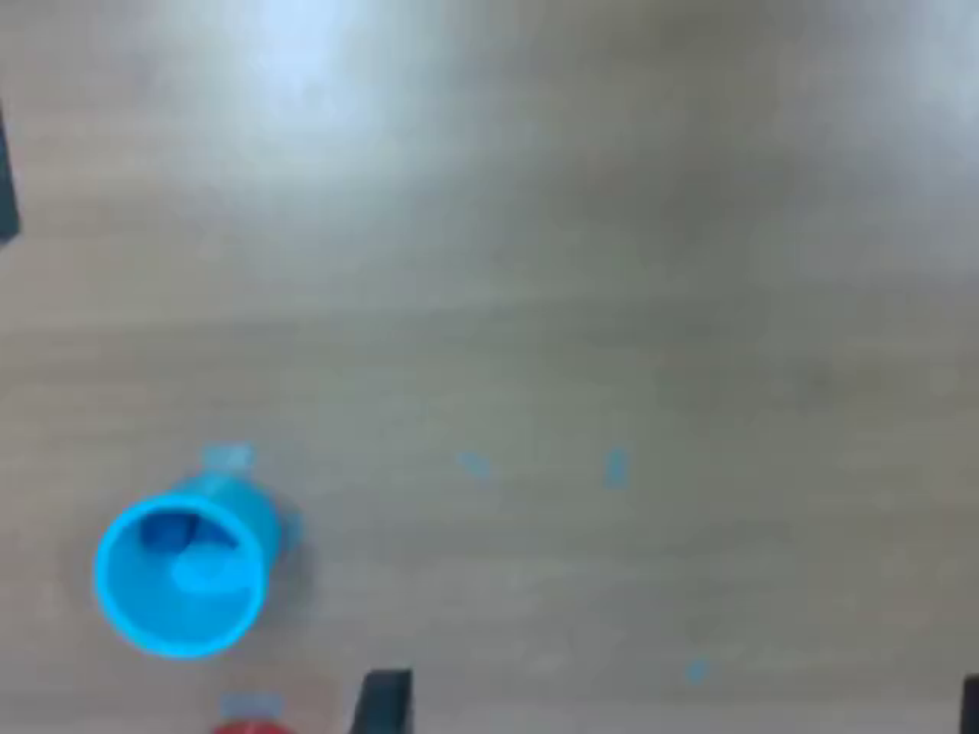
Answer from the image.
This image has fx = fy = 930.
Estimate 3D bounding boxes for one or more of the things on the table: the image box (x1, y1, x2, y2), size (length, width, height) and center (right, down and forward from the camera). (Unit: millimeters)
1. blue plastic cup: [93, 471, 281, 659], [98, 97, 76], [-179, 115, 582] mm

